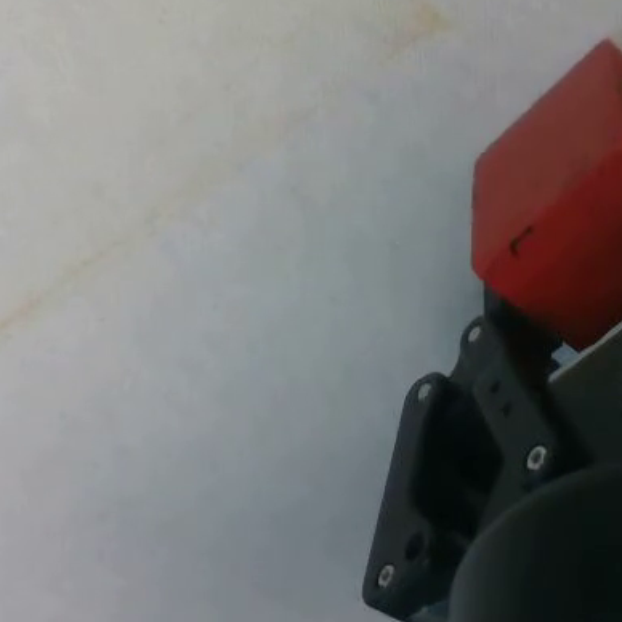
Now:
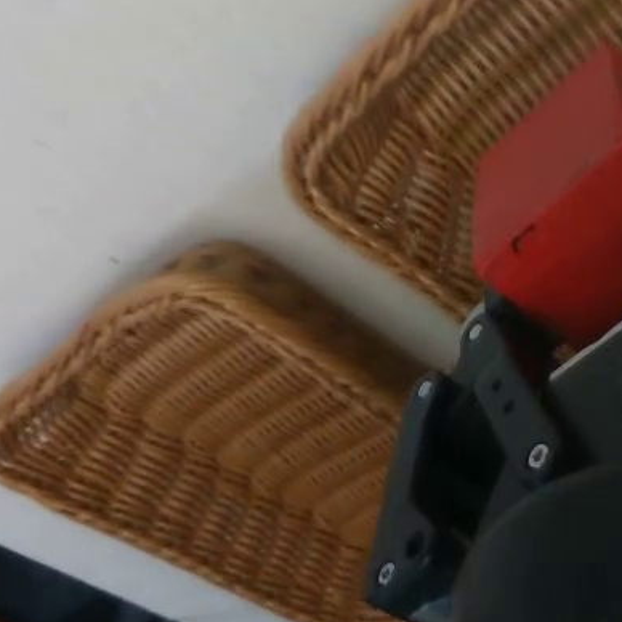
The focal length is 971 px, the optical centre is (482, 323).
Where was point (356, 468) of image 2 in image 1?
out of view
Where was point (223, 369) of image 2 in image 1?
out of view
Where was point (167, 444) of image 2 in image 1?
out of view
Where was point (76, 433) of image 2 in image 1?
out of view
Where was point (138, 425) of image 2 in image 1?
out of view
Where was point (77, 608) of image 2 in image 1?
out of view
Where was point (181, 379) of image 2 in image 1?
out of view
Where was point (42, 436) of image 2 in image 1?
out of view
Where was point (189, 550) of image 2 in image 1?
out of view
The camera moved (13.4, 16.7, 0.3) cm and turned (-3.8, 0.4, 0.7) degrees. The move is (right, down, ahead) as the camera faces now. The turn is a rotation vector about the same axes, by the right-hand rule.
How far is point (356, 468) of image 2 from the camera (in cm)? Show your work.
In image 1: out of view, so can't triangulate
Estimated depth ~ 57.1 cm
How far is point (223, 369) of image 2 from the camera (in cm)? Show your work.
In image 1: out of view, so can't triangulate
Estimated depth ~ 51.1 cm
